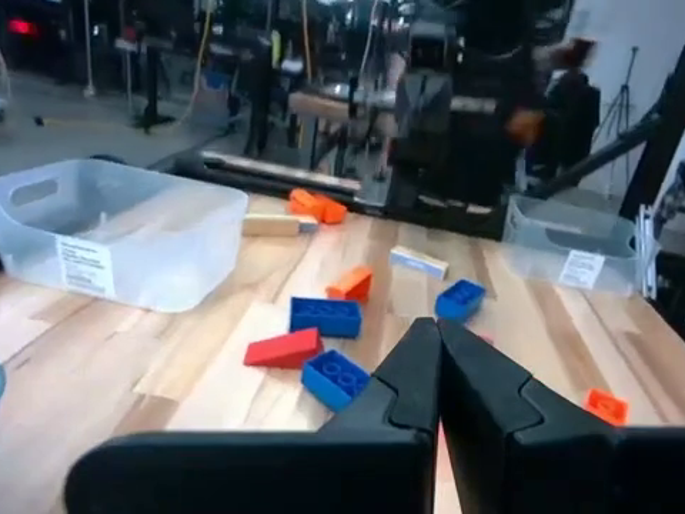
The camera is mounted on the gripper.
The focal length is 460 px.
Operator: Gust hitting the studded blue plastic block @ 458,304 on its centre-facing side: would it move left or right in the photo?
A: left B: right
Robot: B
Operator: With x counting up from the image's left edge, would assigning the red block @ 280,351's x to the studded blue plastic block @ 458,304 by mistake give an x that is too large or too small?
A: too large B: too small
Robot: B
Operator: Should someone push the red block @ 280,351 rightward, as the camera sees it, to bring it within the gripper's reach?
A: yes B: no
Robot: A
